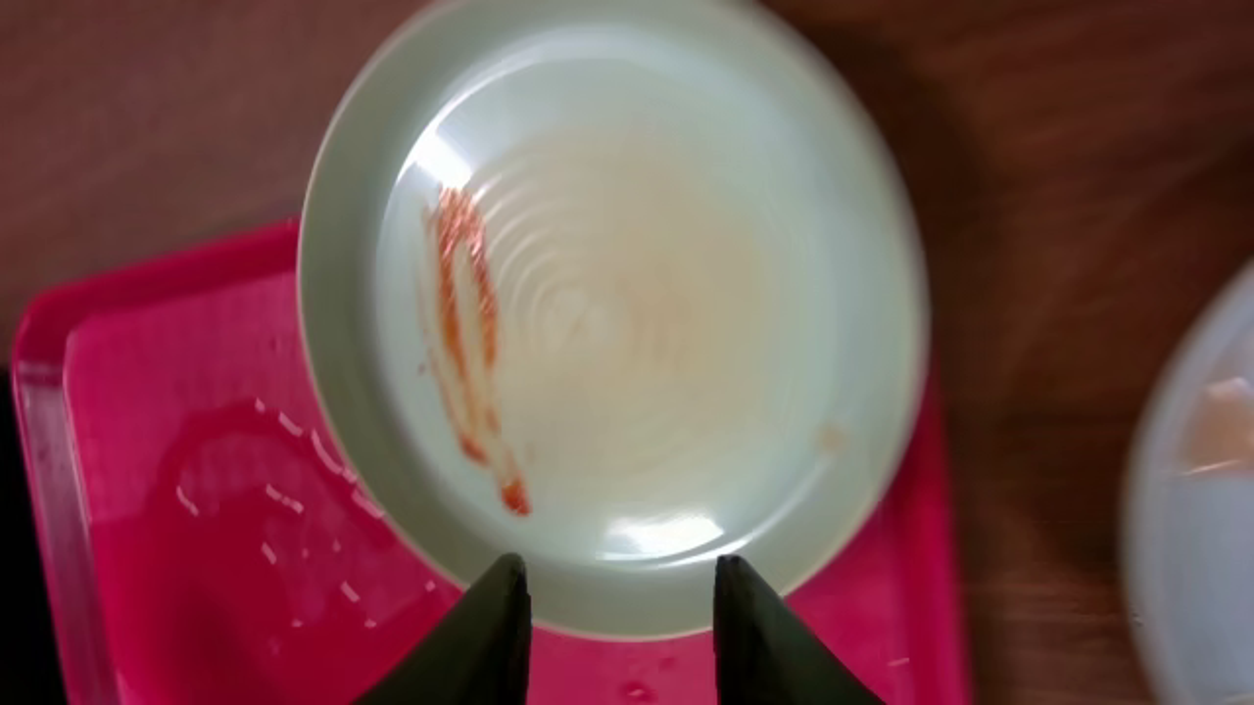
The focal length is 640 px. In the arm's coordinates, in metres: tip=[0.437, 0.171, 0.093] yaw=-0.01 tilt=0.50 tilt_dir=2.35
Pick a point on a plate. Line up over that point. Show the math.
Plate: pixel (627, 333)
Spot straight below the gripper: (744, 444)
Offset right in the image ~ -0.036 m
Offset up in the image ~ 0.031 m
Image right, in the arm's axes = (cos(yaw), sin(yaw)) = (cos(-0.01), sin(-0.01)) = (1.000, -0.010)
Image up, in the arm's axes = (-sin(yaw), cos(yaw)) = (0.010, 1.000)
Move = offset right * image right + offset up * image up = -0.036 * (1.000, -0.010) + 0.031 * (0.010, 1.000) = (-0.036, 0.031) m
Goal = tip + move = (0.437, 0.171) + (-0.036, 0.031) = (0.401, 0.202) m
Length of the move = sqrt((-0.036)**2 + 0.031**2) = 0.048 m
Already lined up (within 0.02 m)? 0.048 >= 0.02, so no
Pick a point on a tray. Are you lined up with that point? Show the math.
Tray: pixel (179, 549)
Spot straight below the gripper: (744, 444)
Offset right in the image ~ -0.266 m
Offset up in the image ~ -0.079 m
Image right, in the arm's axes = (cos(yaw), sin(yaw)) = (cos(-0.01), sin(-0.01)) = (1.000, -0.010)
Image up, in the arm's axes = (-sin(yaw), cos(yaw)) = (0.010, 1.000)
Move = offset right * image right + offset up * image up = -0.266 * (1.000, -0.010) + (-0.079) * (0.010, 1.000) = (-0.267, -0.076) m
Goal = tip + move = (0.437, 0.171) + (-0.267, -0.076) = (0.170, 0.095) m
Length of the move = sqrt((-0.267)**2 + (-0.076)**2) = 0.278 m
Lined up (within 0.02 m)? 0.278 >= 0.02, so no
